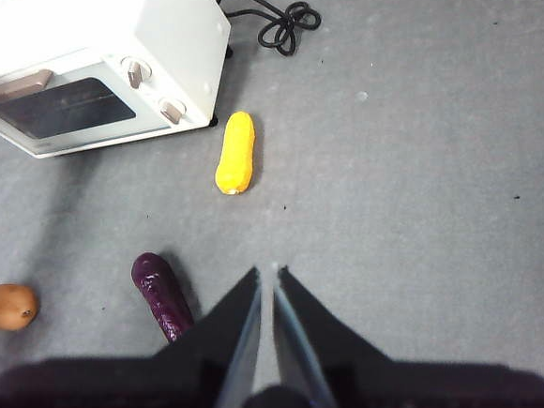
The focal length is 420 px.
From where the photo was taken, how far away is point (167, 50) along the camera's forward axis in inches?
20.72

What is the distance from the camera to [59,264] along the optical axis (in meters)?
0.638

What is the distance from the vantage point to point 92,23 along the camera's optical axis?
1.663 ft

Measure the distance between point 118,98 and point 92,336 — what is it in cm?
31.7

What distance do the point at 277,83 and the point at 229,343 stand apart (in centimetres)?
59.0

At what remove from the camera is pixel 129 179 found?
66.5cm

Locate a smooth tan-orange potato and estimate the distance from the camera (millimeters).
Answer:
(7, 307), 567 millimeters

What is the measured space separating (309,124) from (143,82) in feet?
0.733

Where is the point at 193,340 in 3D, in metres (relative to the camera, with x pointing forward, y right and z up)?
(0.085, -0.016, -0.027)

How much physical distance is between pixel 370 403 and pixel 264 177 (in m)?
0.511

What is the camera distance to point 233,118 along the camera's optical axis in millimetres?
583

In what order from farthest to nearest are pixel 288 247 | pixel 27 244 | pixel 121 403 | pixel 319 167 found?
pixel 27 244
pixel 319 167
pixel 288 247
pixel 121 403

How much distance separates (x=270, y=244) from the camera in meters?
0.511

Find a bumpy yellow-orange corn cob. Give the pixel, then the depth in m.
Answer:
(234, 152), 0.549 m

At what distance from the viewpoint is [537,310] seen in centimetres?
37.2

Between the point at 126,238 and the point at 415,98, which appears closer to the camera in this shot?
the point at 415,98

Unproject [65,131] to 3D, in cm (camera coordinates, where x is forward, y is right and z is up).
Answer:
(67.2, -32.8, 11.5)

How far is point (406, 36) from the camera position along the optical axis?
0.574 m

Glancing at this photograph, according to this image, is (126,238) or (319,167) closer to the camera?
(319,167)
